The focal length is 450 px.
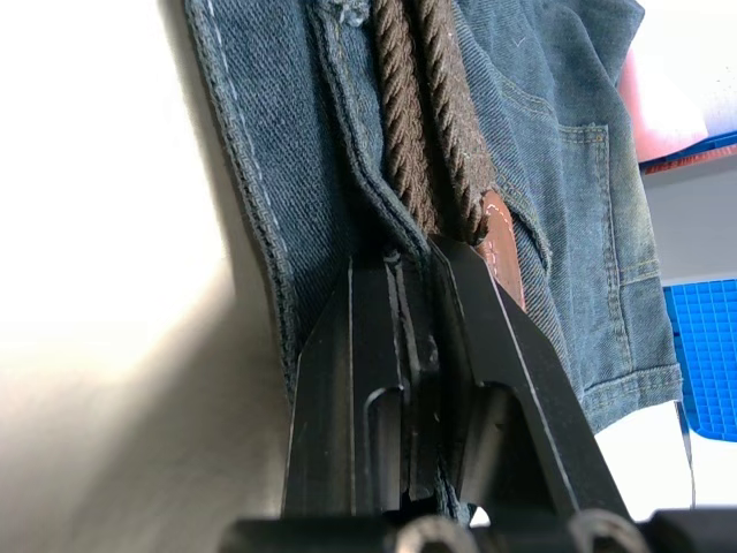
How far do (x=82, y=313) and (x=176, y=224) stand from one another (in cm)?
2.0

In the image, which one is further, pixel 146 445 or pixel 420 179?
pixel 420 179

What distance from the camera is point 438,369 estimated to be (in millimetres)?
65

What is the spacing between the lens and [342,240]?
8.8 centimetres

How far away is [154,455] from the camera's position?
7.2 cm

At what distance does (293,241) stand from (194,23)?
4.2 centimetres

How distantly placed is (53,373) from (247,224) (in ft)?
0.13

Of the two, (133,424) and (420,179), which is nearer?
(133,424)

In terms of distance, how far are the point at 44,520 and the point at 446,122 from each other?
0.318 ft

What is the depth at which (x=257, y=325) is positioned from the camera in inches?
3.33

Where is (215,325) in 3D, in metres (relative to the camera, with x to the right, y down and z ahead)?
(-0.027, 0.009, 0.080)

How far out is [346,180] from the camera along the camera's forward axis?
8.9 cm

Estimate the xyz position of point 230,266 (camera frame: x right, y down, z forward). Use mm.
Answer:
(-25, -1, 82)

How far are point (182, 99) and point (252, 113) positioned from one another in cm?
1.2

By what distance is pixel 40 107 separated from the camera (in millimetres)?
66

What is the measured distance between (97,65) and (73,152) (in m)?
0.01

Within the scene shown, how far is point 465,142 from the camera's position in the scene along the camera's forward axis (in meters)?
0.10

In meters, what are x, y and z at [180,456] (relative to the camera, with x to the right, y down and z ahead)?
(-0.031, 0.030, 0.074)

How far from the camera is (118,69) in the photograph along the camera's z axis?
0.07 meters

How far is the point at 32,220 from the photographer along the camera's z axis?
2.51 inches

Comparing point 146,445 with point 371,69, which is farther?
point 371,69
